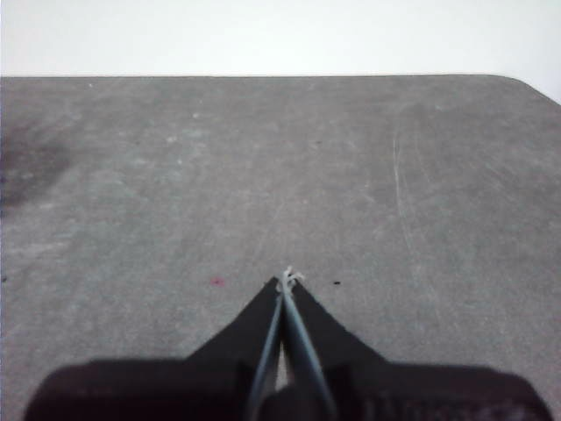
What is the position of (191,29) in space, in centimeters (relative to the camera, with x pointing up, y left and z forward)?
(30.3, 16.2, 66.9)

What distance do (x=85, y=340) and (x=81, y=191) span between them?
194mm

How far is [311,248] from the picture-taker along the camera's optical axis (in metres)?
0.326

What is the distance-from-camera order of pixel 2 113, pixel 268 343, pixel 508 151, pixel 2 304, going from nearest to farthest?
pixel 268 343, pixel 2 304, pixel 508 151, pixel 2 113

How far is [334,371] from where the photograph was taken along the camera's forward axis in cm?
6.8

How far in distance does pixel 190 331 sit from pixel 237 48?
560 mm

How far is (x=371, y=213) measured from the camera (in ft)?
1.202

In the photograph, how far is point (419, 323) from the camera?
0.263 m

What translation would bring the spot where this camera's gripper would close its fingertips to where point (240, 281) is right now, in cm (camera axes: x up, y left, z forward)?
(-2.8, 3.5, 16.1)

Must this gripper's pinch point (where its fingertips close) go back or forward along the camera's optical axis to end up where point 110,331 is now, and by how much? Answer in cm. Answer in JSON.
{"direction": "forward", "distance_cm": 12.3}

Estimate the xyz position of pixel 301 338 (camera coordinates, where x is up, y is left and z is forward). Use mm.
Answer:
(-30, -3, 91)

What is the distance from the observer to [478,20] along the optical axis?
657 millimetres

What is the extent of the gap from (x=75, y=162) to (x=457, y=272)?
408 mm

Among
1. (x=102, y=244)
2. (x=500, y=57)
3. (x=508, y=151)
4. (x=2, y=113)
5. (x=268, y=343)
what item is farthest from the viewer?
(x=500, y=57)

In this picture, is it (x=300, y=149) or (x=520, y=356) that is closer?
(x=520, y=356)

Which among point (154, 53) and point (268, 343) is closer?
point (268, 343)

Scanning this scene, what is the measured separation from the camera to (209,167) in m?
0.441

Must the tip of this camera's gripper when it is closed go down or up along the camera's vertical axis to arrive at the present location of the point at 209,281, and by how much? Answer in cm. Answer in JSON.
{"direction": "down", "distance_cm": 2.8}

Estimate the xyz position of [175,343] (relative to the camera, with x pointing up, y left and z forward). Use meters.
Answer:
(-0.085, 0.071, 0.250)

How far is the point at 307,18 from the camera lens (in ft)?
2.162

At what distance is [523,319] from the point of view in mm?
267

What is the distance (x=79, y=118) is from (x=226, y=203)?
0.310 meters

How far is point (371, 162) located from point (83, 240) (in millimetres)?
300

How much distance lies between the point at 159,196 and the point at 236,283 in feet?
0.485

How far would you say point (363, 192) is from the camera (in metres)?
0.397

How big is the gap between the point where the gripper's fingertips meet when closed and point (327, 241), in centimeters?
20.2
